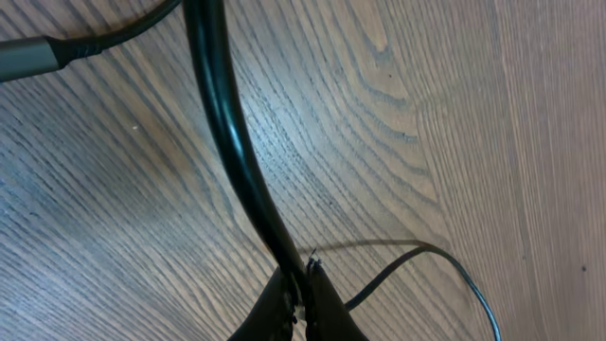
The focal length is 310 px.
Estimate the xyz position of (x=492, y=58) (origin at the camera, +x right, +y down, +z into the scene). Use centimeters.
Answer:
(13.9, -8.3, 22.4)

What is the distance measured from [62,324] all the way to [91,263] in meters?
0.038

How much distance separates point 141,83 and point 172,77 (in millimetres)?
14

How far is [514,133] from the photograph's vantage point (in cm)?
25.9

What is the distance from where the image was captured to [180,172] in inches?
6.32

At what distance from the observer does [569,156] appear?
30.5 cm

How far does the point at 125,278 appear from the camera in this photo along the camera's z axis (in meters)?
0.166

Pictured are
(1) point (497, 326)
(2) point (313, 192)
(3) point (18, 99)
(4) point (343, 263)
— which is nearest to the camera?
(3) point (18, 99)

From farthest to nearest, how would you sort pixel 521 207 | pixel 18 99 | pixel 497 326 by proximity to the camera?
pixel 497 326, pixel 521 207, pixel 18 99

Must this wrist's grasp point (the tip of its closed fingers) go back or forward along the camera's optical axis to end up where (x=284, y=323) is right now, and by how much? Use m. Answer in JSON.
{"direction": "back", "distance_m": 0.031}

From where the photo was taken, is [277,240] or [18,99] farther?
[18,99]

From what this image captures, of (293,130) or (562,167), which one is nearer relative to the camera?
(293,130)

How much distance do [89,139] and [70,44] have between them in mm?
40

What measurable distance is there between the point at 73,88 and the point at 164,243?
0.286 feet

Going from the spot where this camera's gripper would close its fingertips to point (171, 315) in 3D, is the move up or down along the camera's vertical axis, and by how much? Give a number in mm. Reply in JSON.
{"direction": "down", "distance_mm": 53}

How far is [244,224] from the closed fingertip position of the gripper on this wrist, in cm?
9.5

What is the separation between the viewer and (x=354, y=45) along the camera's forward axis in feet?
0.584

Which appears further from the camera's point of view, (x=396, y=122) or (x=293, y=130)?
(x=396, y=122)

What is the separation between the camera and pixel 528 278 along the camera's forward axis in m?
0.345

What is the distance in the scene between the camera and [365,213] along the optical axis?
219 millimetres

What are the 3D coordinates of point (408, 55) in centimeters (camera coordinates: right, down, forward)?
(6.6, -7.3, 19.4)

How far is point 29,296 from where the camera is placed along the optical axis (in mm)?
150

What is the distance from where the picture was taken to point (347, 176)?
0.668 ft

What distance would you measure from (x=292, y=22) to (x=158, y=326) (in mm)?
190

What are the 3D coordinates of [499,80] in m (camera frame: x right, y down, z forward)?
(0.150, -0.069, 0.234)

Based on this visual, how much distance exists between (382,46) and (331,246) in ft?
0.442

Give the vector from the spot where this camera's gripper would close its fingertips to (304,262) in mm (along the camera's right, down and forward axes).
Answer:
(1, 29, 114)
